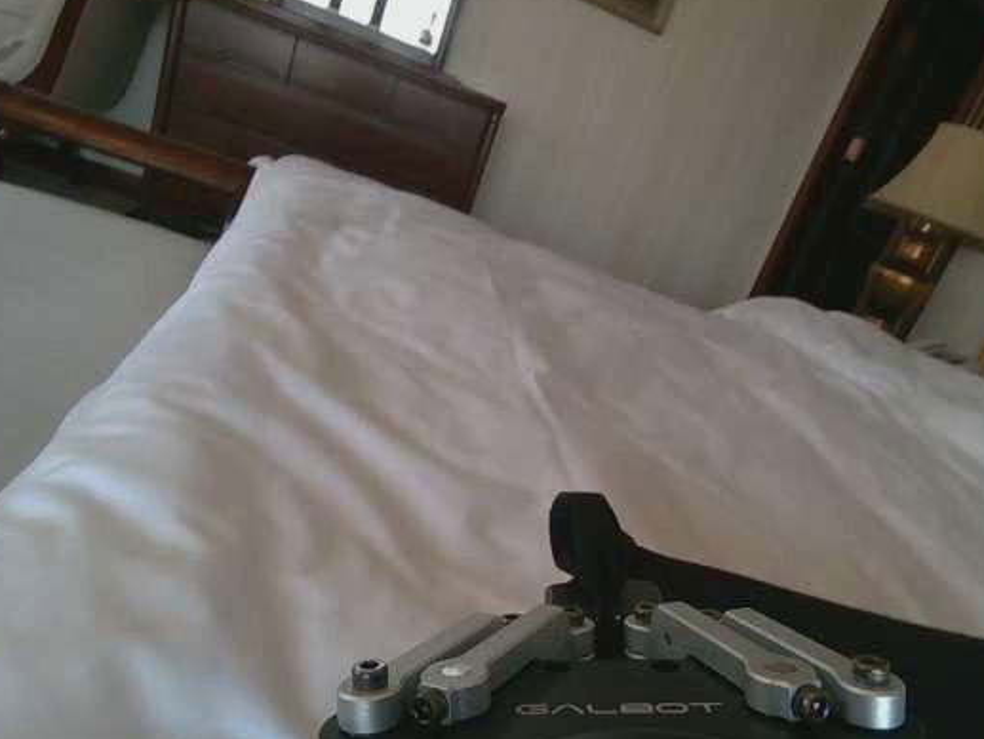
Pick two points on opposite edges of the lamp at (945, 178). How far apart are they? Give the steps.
Real size ≈ 31.2 cm
Edge pixels: (930, 222), (964, 127)
Size in pixels = √((964 − 930)² + (222 − 127)²) = 101 px
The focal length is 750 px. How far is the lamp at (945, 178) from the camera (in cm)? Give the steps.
Distance from the camera = focal length × real size ÷ size in pixels = 750 × 31.2 ÷ 101 = 231.7 cm
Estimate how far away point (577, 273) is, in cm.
133.5
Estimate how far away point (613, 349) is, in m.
0.948
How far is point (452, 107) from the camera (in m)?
2.770
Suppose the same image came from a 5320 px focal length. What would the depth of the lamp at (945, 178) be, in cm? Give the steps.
Distance from the camera = focal length × real size ÷ size in pixels = 5320 × 31.2 ÷ 101 = 1643.4 cm
